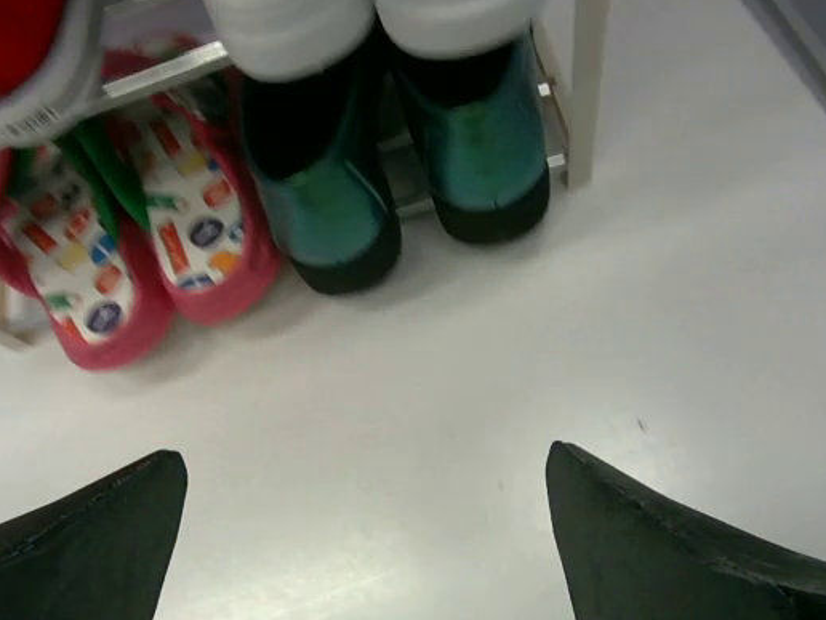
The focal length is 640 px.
Where is the dark teal shoe seen at 473,112 left-right relative to the gripper fingers, and how far (millimeters)? Number only. Use signs: + is right.
49

Q: how far are the fingertips from the red sneaker seen at 15,56 (millimeters)? Number only.
239

